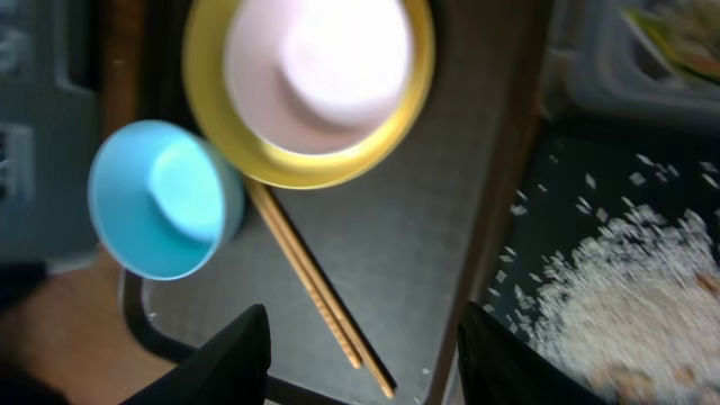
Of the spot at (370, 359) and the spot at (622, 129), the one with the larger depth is the spot at (370, 359).
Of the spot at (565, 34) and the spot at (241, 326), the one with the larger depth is the spot at (565, 34).
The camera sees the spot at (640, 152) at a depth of 9.0in.
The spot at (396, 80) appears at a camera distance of 10.0in.
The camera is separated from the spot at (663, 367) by 9.3in.
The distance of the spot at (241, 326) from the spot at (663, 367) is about 11.3in.
